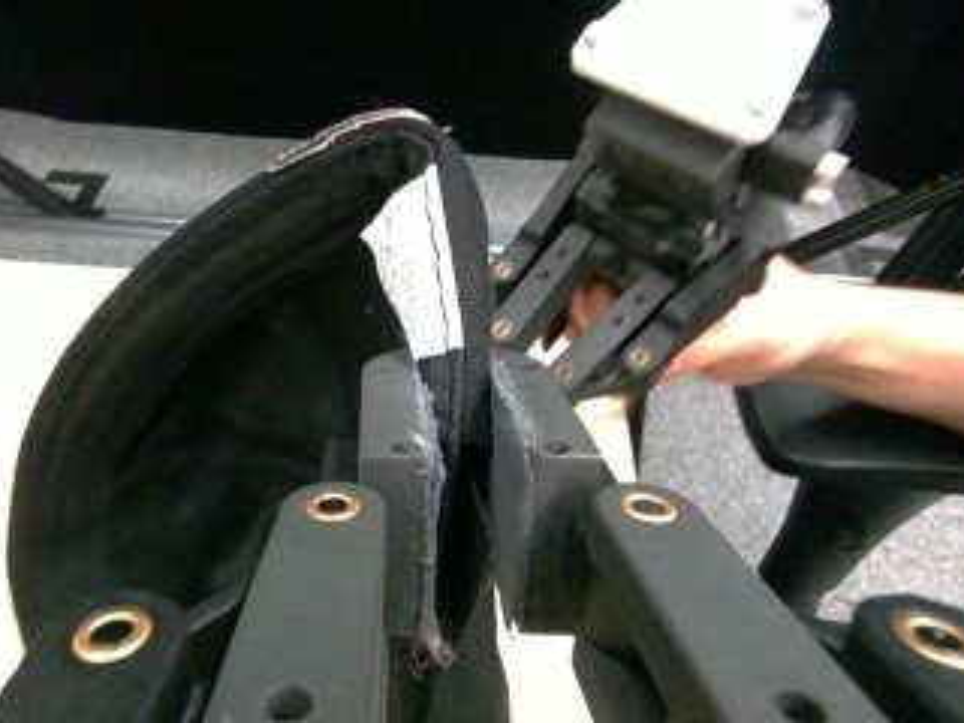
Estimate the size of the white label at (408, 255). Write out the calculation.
Physical span ≈ 2.7 cm
Edges: (397, 191), (427, 354)
Span in pixels = √((427 - 397)² + (354 - 191)²) = 166 px
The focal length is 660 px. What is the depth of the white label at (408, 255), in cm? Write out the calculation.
Depth = focal length · physical span / span in pixels = 660 · 2.7 / 166 = 10.7 cm
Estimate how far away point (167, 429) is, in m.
0.16
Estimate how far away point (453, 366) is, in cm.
9.8
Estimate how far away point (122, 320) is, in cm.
12.6
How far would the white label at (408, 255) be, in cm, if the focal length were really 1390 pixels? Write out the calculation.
Depth = focal length · physical span / span in pixels = 1390 · 2.7 / 166 = 22.6 cm
